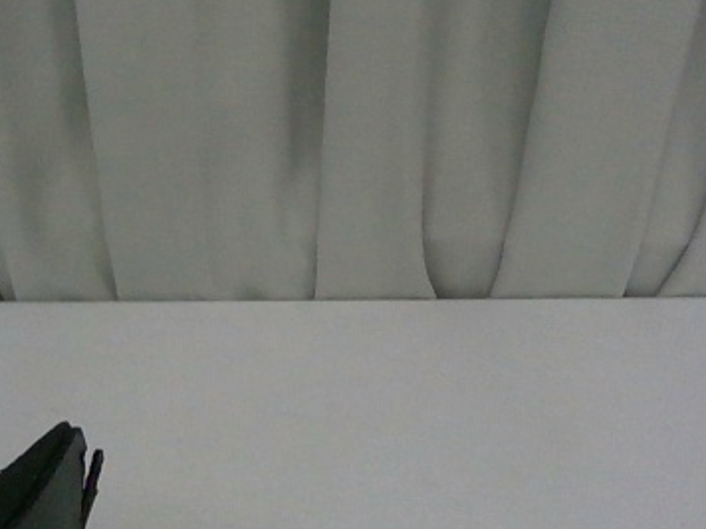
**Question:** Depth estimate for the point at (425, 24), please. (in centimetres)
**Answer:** ~43.9 cm

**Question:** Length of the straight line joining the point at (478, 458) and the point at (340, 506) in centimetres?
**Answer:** ~8.7 cm

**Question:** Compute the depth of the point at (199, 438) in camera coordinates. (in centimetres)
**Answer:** ~45.6 cm

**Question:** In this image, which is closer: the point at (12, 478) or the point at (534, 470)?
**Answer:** the point at (12, 478)

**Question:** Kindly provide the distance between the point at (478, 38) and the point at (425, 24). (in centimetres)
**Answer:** ~3.5 cm

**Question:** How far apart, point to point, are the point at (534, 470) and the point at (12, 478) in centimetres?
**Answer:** ~39.7 cm

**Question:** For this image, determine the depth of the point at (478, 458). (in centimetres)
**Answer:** ~45.2 cm

